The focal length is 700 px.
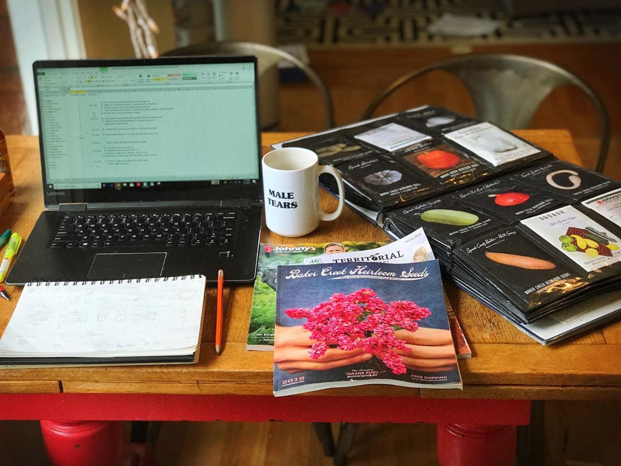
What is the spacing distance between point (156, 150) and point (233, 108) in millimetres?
145

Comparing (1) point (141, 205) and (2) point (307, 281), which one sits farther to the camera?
(1) point (141, 205)

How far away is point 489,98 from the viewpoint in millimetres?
1728

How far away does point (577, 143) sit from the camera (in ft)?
9.84

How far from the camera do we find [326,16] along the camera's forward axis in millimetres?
4496

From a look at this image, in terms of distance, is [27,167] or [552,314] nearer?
[552,314]

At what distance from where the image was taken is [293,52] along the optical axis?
3773 mm

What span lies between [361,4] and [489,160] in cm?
372

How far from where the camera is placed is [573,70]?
3607 millimetres

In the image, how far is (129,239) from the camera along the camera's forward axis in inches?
42.3

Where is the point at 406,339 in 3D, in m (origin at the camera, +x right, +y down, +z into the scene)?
(0.12, 0.13, 0.84)

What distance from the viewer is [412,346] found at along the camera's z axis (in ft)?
2.73

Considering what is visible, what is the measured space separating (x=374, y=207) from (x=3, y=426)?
80 centimetres

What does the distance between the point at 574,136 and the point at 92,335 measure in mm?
2669

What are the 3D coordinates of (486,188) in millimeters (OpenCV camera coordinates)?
(276, -70, 1098)

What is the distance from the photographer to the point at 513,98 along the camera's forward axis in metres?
1.69

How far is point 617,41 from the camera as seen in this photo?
3.94m

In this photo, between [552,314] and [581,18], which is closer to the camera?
[552,314]

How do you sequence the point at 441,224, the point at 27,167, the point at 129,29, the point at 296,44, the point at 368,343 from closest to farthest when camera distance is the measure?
the point at 368,343 < the point at 441,224 < the point at 27,167 < the point at 129,29 < the point at 296,44

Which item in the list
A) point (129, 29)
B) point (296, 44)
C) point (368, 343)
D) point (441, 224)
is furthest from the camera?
point (296, 44)

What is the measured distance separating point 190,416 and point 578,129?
270 centimetres

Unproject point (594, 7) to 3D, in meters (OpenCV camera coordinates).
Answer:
(1.68, -1.34, 4.14)

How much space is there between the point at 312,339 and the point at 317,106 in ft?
8.88
